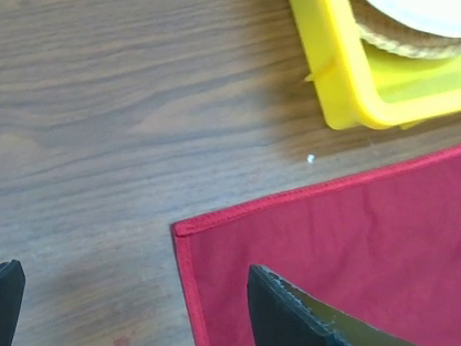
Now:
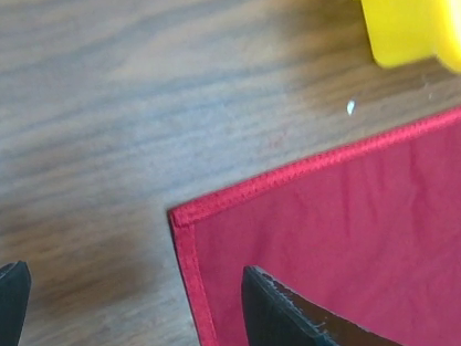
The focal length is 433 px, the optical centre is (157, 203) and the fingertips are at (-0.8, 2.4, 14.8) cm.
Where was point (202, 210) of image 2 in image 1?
[197, 226]
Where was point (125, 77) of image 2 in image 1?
[142, 131]
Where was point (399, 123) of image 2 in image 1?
[353, 171]
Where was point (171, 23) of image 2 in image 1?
[176, 97]
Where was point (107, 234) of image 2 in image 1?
[122, 241]
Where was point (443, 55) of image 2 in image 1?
[360, 118]
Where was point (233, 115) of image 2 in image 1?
[219, 160]
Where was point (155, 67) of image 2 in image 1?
[163, 125]
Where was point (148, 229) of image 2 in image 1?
[153, 239]
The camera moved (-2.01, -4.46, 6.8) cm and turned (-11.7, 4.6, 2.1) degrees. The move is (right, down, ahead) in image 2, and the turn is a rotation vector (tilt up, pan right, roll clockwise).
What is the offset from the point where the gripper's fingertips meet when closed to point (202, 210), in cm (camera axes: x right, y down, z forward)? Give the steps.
In image 1: (197, 226)
Lens distortion: small
Corrected for the turn = (197, 226) rotated by (11.7, -4.6, -2.1) degrees = (161, 136)
Parallax in y = 136 - 210 = -74 px
Pixels from centre = 136 - 203 = -67 px
Depth = (focal length × move down - pixels from centre × move ahead) / parallax = (433 × (-4.46) - (-67) × 6.8) / (-74) = (-1931.18 - (-455.6)) / (-74) = -1475.58 / (-74) = 19.9 cm
Right of the camera = (x - centre x) × depth / focal length = (202 - 157) × 19.9 / 433 = 2.1 cm
Down from the camera = (y - centre y) × depth / focal length = (210 - 203) × 19.9 / 433 = 0.3 cm
From the fingertips = (right, down, depth) - fingertips = (2.1, 0.3, 19.9) - (-0.8, 2.4, 14.8) = (2.9, -2.1, 5.1) cm
Is that point where the fingertips would close? no
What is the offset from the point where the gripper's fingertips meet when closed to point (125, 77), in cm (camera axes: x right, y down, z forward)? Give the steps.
In image 1: (142, 131)
Lens distortion: small
Corrected for the turn = (142, 131) rotated by (11.7, -4.6, -2.1) degrees = (101, 36)
Parallax in y = 36 - 77 = -41 px
Pixels from centre = 36 - 203 = -167 px
Depth = (focal length × move down - pixels from centre × move ahead) / parallax = (433 × (-4.46) - (-167) × 6.8) / (-41) = (-1931.18 - (-1135.6)) / (-41) = -795.58 / (-41) = 19.4 cm
Right of the camera = (x - centre x) × depth / focal length = (125 - 157) × 19.4 / 433 = -1.4 cm
Down from the camera = (y - centre y) × depth / focal length = (77 - 203) × 19.4 / 433 = -5.6 cm
From the fingertips = (right, down, depth) - fingertips = (-1.4, -5.6, 19.4) - (-0.8, 2.4, 14.8) = (-0.6, -8.0, 4.6) cm
Is that point where the fingertips would close? no
